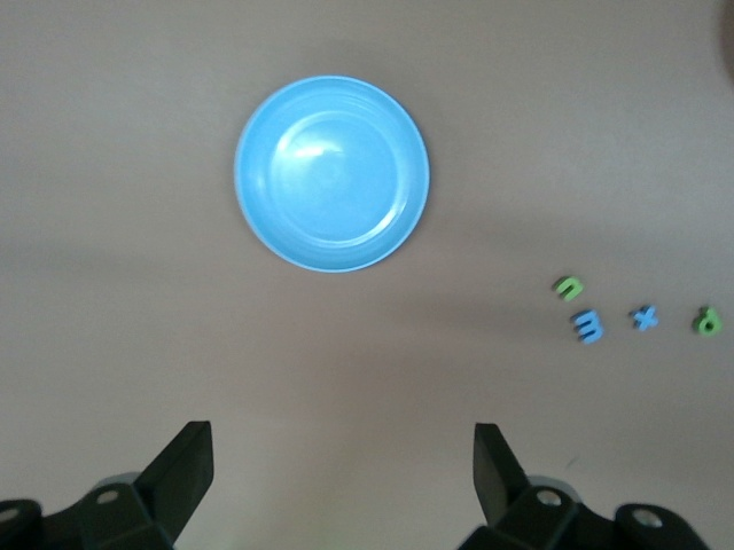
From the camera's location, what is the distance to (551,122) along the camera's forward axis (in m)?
0.470

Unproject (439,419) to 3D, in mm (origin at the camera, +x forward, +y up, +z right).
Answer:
(559, -176, 87)

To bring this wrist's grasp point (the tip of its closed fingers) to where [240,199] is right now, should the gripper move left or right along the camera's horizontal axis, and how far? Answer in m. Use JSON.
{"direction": "left", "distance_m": 0.125}

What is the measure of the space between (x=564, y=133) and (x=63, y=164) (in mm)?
542

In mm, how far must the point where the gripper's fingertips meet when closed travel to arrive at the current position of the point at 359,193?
354

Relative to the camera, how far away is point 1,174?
1.577 feet

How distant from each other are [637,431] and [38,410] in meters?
0.759

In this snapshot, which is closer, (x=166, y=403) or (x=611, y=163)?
(x=611, y=163)

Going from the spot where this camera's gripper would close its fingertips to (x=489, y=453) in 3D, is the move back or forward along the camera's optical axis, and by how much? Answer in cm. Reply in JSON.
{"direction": "back", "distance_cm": 3.6}

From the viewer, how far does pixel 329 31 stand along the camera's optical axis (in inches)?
17.59

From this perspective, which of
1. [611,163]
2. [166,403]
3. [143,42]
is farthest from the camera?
[166,403]

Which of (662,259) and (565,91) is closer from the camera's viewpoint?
(565,91)

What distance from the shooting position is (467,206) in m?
0.492

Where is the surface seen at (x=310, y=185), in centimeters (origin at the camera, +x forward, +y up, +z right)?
(48.1, 10.3, -6.5)

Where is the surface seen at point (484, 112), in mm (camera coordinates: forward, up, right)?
(467, 177, 120)

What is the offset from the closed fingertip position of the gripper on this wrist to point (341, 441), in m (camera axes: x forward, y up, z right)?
(0.402, -0.144, -0.027)

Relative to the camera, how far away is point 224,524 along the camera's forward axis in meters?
0.599

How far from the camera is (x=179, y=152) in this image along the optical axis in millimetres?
476

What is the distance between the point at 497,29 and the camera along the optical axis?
447 millimetres

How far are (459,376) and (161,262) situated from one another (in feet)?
1.234

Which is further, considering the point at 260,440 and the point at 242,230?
the point at 260,440

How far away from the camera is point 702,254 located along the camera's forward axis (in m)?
0.508

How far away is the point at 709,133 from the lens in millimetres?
474

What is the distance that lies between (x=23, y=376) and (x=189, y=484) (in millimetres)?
556

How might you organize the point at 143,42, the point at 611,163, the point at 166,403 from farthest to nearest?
the point at 166,403 → the point at 611,163 → the point at 143,42

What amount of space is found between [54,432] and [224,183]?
394 millimetres

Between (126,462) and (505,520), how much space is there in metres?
0.620
